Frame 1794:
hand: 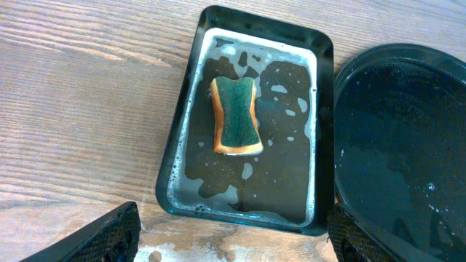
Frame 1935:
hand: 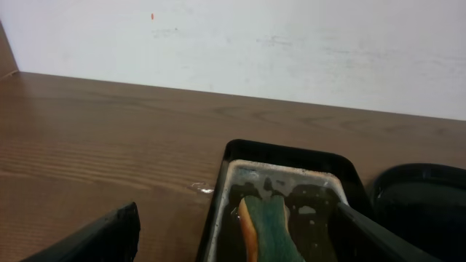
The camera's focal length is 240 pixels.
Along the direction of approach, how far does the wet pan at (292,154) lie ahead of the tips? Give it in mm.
Roughly 236mm.

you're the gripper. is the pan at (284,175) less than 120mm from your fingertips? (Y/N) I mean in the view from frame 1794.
N.

